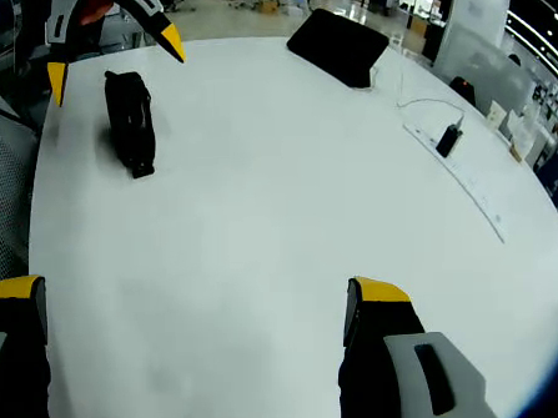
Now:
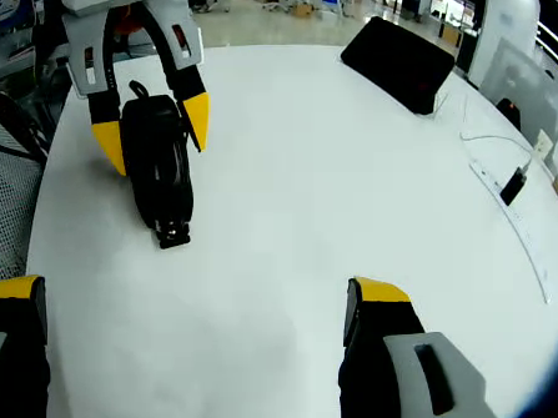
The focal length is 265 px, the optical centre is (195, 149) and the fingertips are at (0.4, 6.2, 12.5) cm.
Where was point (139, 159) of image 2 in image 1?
[118, 110]
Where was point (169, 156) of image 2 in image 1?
[137, 109]
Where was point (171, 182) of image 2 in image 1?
[138, 127]
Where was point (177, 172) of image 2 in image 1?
[143, 121]
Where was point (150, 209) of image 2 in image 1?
[127, 150]
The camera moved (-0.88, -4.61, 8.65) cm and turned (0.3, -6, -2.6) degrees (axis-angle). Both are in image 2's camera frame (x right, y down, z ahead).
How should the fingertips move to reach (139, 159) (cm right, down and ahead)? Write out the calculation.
In image 1: (118, 110)
Lens distortion: small
Corrected for the turn = (118, 110) rotated by (-0.3, 6, 2.6) degrees = (149, 110)
Parallax in y = 110 - 159 = -49 px
Pixels from centre = 110 - 149 = -39 px
Depth = (focal length * move down - pixels from centre * move ahead) / parallax = (265 * (-4.61) - (-39) * 8.65) / (-49) = (-1221.65 - (-337.35)) / (-49) = -884.3 / (-49) = 18.0 cm
Right of the camera = (x - centre x) * depth / focal length = (139 - 195) * 18.0 / 265 = -3.8 cm
Down from the camera = (y - centre y) * depth / focal length = (159 - 149) * 18.0 / 265 = 0.7 cm
Offset = (right, down, depth) - fingertips = (-3.8, 0.7, 18.0) - (0.4, 6.2, 12.5) = (-4.2, -5.5, 5.5) cm
Is that point where the fingertips would close? no
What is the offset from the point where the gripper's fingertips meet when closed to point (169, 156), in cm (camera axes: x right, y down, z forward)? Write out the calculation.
In image 1: (137, 109)
Lens distortion: small
Corrected for the turn = (137, 109) rotated by (-0.3, 6, 2.6) degrees = (167, 109)
Parallax in y = 109 - 156 = -47 px
Pixels from centre = 109 - 149 = -40 px
Depth = (focal length * move down - pixels from centre * move ahead) / parallax = (265 * (-4.61) - (-40) * 8.65) / (-47) = (-1221.65 - (-346)) / (-47) = -875.65 / (-47) = 18.6 cm
Right of the camera = (x - centre x) * depth / focal length = (169 - 195) * 18.6 / 265 = -1.8 cm
Down from the camera = (y - centre y) * depth / focal length = (156 - 149) * 18.6 / 265 = 0.5 cm
Offset = (right, down, depth) - fingertips = (-1.8, 0.5, 18.6) - (0.4, 6.2, 12.5) = (-2.2, -5.7, 6.1) cm
Is that point where the fingertips would close? no
